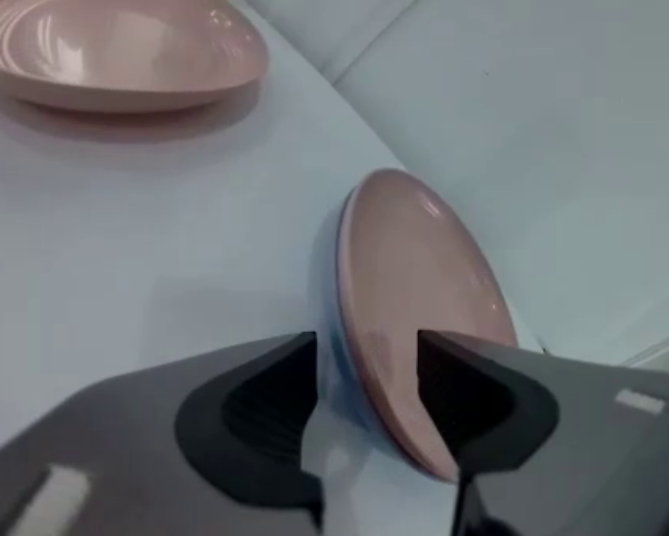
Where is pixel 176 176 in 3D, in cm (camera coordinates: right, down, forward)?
(-9.4, -4.8, 12.3)

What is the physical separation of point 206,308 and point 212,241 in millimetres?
36

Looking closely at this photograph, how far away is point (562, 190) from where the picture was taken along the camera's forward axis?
34.3cm

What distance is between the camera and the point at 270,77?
0.710 feet

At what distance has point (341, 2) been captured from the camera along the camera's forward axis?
24.7cm

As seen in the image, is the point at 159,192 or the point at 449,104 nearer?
the point at 159,192

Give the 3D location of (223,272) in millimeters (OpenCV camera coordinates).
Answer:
(-58, 4, 124)

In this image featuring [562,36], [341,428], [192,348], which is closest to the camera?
[192,348]

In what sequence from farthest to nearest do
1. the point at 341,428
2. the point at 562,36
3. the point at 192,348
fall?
the point at 562,36, the point at 341,428, the point at 192,348

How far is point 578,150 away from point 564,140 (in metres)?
0.042

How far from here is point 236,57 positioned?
0.158m

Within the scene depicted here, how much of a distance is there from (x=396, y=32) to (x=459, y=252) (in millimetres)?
374

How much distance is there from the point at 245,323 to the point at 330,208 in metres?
0.114

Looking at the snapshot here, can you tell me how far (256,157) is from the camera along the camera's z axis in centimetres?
16.5

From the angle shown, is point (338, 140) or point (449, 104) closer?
point (338, 140)

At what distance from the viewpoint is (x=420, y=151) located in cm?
40.2

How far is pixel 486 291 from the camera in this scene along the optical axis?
0.724 feet

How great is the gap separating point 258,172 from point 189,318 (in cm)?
10.7

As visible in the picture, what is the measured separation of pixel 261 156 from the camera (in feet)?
0.552

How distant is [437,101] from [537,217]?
0.354 meters

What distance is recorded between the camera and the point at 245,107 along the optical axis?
0.577 ft

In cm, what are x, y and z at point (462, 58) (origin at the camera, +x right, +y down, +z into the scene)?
(20.1, -34.0, 25.6)

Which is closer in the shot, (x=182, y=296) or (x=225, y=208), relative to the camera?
(x=182, y=296)
